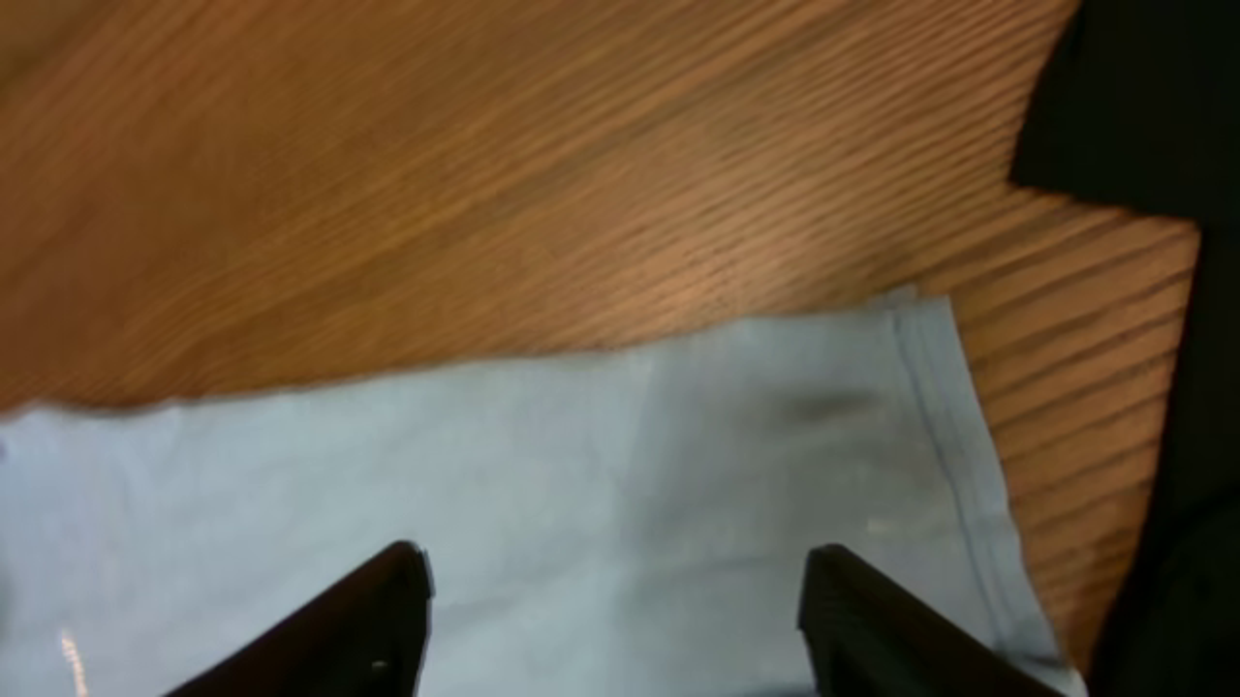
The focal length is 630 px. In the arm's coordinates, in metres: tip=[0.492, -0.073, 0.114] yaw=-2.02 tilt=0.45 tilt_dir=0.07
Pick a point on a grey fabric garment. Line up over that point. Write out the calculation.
Grey fabric garment: at (617, 486)
Where the gripper would land: (699, 437)
Gap right in the image ~ -0.028 m
Gap up in the image ~ -0.019 m
Image right, in the arm's axes = (cos(yaw), sin(yaw)) = (cos(-2.02), sin(-2.02)) = (-0.434, -0.901)
Image up, in the arm's axes = (-sin(yaw), cos(yaw)) = (0.901, -0.434)
Move = gap right * image right + gap up * image up = -0.028 * (-0.434, -0.901) + (-0.019) * (0.901, -0.434) = (-0.005, 0.033) m
New position = tip + move = (0.492, -0.073) + (-0.005, 0.033) = (0.487, -0.040) m
Distance to move = sqrt((-0.005)**2 + 0.033**2) = 0.033 m
Lined up already (within 0.02 m)? 0.033 >= 0.02, so no
